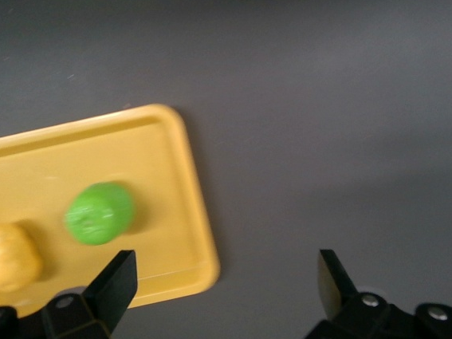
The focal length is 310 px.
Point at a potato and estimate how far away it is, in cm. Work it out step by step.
Pixel: (8, 257)
Opposite edges: (13, 223), (13, 291)
Apparent size = 291 - 223 = 68 px
True size ≈ 8.3 cm
Depth = focal length · true size / apparent size = 310 · 8.3 / 68 = 37.8 cm
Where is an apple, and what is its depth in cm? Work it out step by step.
Pixel: (100, 213)
Opposite edges: (84, 190), (116, 236)
Apparent size = √((116 - 84)² + (236 - 190)²) = 56 px
True size ≈ 6.9 cm
Depth = focal length · true size / apparent size = 310 · 6.9 / 56 = 38.2 cm
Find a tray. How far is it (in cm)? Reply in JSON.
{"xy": [80, 151], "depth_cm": 41.3}
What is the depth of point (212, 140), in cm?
41.9
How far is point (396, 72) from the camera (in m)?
0.423
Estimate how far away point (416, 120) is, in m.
0.433
